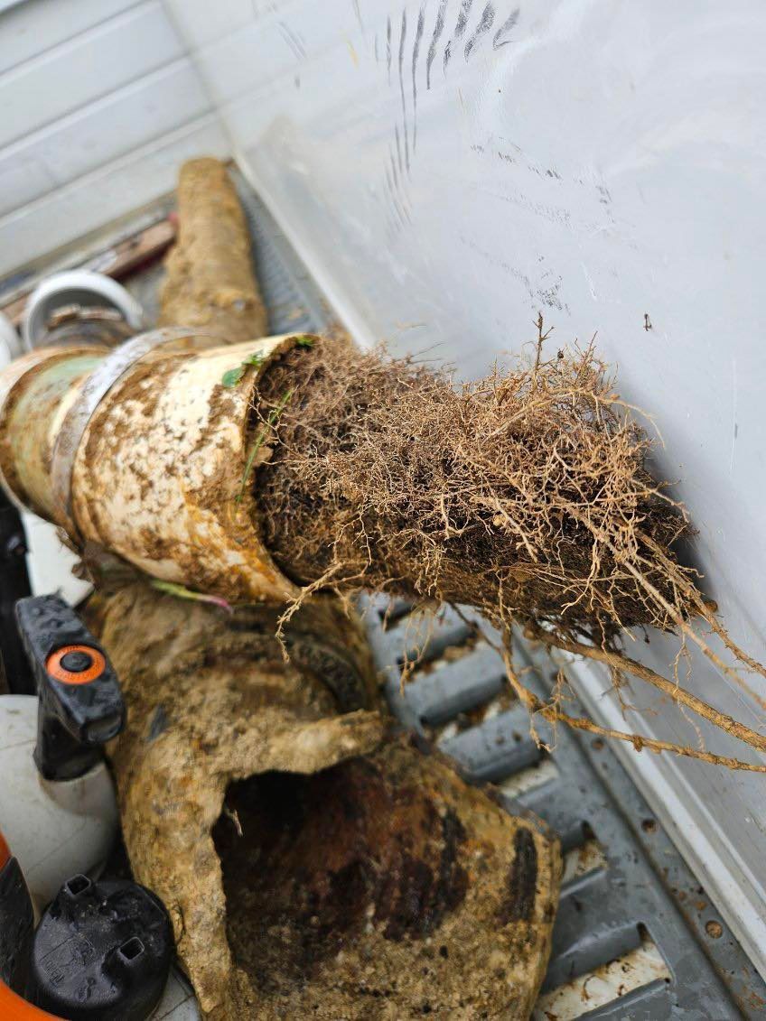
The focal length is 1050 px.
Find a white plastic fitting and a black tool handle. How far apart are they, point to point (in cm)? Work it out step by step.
White plastic fitting: pixel (79, 295), depth ≈ 111.5 cm
Black tool handle: pixel (68, 687), depth ≈ 57.8 cm
Difference in the image plane ≈ 35.8 cm
Depth difference = 111.5 − 57.8 = 53.7 cm
Distance = √(difference in the image plane² + depth difference²) = √(35.8² + 53.7²) = 64.5 cm
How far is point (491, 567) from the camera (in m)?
0.544
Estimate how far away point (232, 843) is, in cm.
64.8
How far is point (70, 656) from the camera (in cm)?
59.0
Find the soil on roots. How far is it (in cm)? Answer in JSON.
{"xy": [469, 488], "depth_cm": 53.5}
